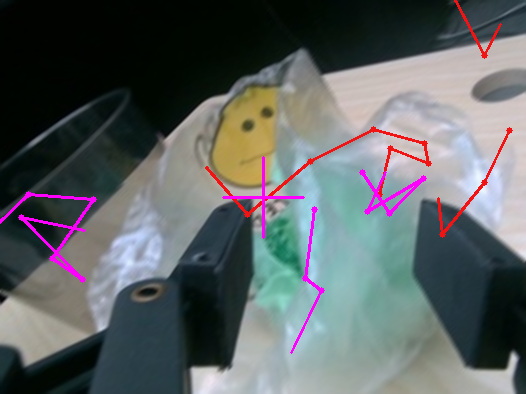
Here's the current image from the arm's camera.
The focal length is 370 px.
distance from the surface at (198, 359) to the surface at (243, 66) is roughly 59.9 in
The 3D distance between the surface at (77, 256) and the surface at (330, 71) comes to 62.2 in.
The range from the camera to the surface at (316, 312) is 5.5 in.
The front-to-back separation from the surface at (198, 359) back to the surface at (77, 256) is 5.9 in.
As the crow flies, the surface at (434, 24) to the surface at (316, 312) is 78.5 in.
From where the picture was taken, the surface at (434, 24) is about 67.9 in away.
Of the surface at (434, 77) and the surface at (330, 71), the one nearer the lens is the surface at (434, 77).
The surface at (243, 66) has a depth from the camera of 58.7 in.
